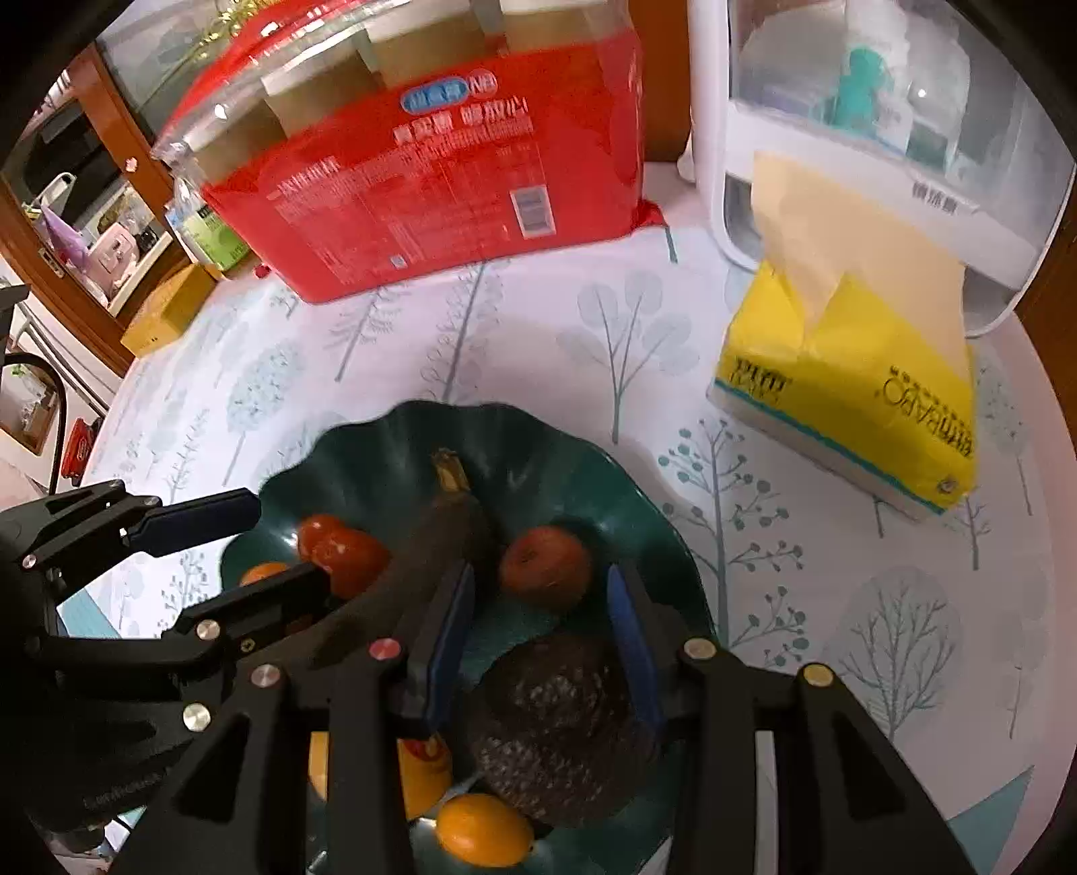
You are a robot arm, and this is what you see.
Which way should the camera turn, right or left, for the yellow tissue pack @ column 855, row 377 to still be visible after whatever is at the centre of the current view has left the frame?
right
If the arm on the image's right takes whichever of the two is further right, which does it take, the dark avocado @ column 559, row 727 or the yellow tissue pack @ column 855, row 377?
the yellow tissue pack
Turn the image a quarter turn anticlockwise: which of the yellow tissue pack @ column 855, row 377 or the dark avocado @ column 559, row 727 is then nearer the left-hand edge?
the yellow tissue pack
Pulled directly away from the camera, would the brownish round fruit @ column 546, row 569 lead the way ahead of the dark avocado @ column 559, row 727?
yes
